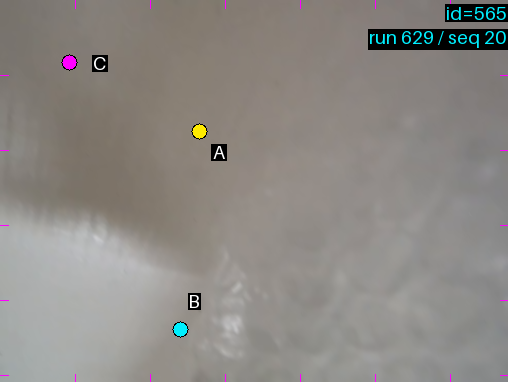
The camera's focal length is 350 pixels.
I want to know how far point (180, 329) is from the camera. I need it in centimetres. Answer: Somewhere near 12.7 cm.
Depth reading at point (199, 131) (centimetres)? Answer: Around 9.1 cm.
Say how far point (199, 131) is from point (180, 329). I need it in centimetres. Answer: That's roughly 7.5 cm.
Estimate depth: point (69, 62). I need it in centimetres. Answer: 7.2 cm from the camera.
